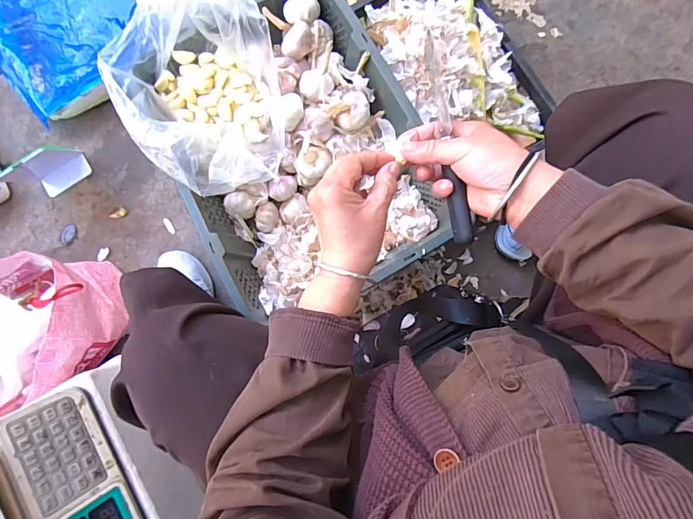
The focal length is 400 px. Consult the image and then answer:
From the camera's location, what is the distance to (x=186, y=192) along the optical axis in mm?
554

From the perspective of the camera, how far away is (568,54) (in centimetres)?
84.8

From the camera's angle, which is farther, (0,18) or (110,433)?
(0,18)

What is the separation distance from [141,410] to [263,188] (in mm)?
398

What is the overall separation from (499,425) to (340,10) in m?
0.60

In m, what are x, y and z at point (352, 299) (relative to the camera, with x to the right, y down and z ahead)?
(0.005, 0.034, 0.341)

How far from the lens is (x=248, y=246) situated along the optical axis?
25.27 inches

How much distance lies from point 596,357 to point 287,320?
9.70 inches

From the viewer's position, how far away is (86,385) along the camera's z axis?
53.9cm

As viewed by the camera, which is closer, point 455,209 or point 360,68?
point 455,209

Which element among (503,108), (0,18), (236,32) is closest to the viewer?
(236,32)

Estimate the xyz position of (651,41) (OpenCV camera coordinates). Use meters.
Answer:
(0.635, -0.456, 0.848)

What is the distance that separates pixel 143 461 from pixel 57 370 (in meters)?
0.22

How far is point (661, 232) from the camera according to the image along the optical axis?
0.28 metres

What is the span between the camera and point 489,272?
31.89 inches

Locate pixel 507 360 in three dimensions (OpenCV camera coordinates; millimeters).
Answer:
(124, 79, 316)

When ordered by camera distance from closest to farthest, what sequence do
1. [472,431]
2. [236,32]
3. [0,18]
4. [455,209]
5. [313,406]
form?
[472,431] < [313,406] < [455,209] < [236,32] < [0,18]

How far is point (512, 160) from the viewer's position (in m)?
0.32

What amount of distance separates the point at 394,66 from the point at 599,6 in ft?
1.84

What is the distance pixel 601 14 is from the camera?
853 mm

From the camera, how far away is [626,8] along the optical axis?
2.800ft

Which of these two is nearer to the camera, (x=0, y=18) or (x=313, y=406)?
(x=313, y=406)

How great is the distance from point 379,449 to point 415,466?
33 millimetres
